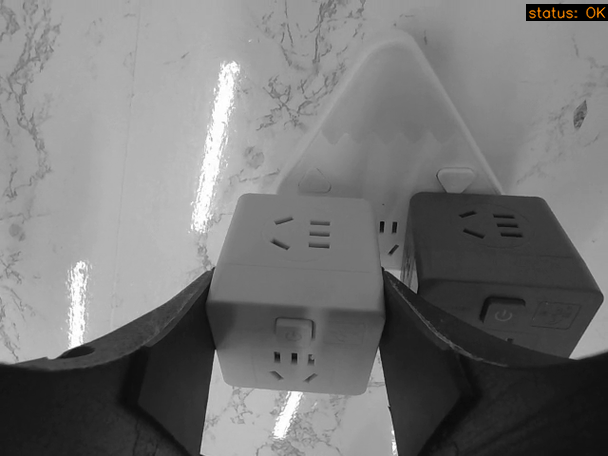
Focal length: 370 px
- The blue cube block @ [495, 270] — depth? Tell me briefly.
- The blue cube block @ [495, 270] sits 5.1 inches from the camera.
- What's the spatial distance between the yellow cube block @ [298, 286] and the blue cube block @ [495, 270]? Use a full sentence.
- A straight line from the yellow cube block @ [298, 286] to the blue cube block @ [495, 270] would be 2.7 inches long.
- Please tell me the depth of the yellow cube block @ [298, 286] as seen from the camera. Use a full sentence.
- From where the picture was taken, the yellow cube block @ [298, 286] is about 4.8 inches away.
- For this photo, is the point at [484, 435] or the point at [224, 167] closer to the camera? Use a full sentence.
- Comparing the point at [484, 435] and the point at [224, 167], the smaller distance from the camera belongs to the point at [484, 435].
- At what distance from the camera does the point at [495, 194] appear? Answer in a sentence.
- The distance from the camera to the point at [495, 194] comes out to 6.7 inches.
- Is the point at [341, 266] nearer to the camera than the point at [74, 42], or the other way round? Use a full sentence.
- When the point at [74, 42] and the point at [341, 266] are compared by distance to the camera, the closer is the point at [341, 266].
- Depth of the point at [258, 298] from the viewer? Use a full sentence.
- From where the picture was taken, the point at [258, 298] is about 4.7 inches away.
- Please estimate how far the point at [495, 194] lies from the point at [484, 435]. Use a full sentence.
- The segment joining the point at [495, 194] and the point at [484, 435] has a length of 5.2 inches.
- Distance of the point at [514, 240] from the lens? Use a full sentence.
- From the look of it, the point at [514, 240] is 5.5 inches from the camera.
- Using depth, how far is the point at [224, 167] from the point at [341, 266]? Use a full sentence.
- The distance of the point at [224, 167] from the point at [341, 266] is about 5.0 inches.
